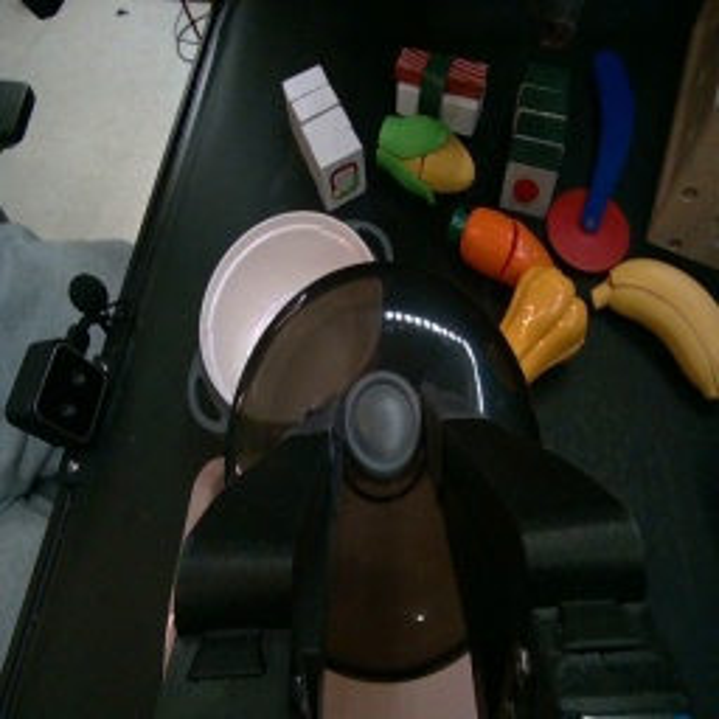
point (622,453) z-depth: 27 centimetres
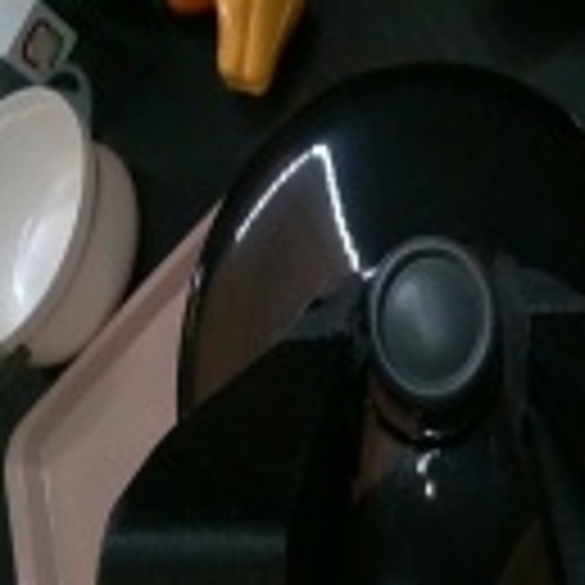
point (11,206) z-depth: 45 centimetres
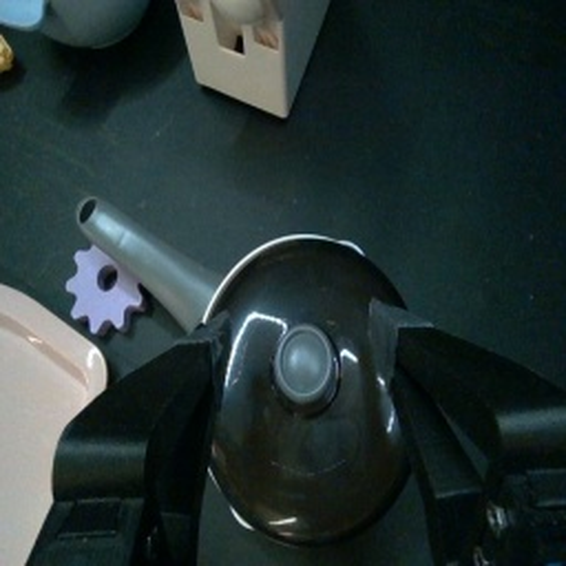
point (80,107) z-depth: 25 centimetres
